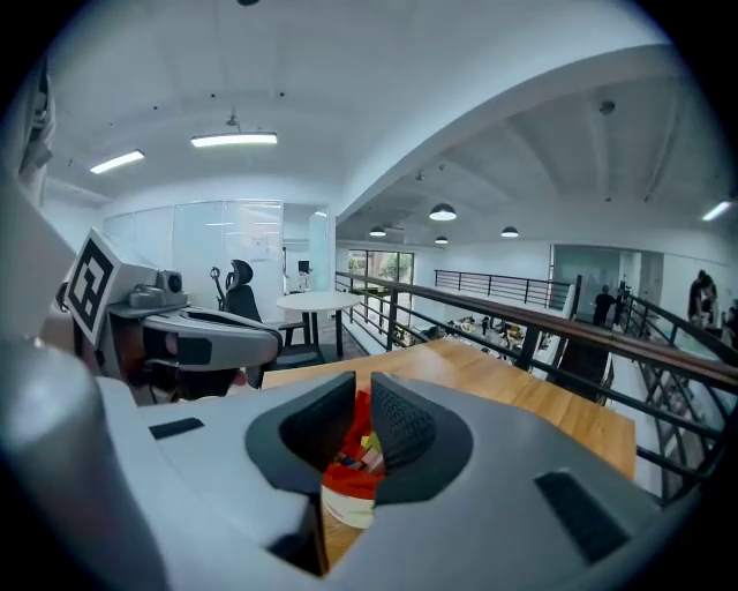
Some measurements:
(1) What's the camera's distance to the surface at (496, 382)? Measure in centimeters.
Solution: 54.9
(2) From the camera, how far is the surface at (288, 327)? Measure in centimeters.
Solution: 144.4
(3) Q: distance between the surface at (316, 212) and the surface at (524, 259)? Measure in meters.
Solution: 6.713
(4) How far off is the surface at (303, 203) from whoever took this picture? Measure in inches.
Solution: 124.5
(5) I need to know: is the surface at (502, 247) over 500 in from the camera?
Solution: no
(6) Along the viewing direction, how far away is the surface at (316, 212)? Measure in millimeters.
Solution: 3852
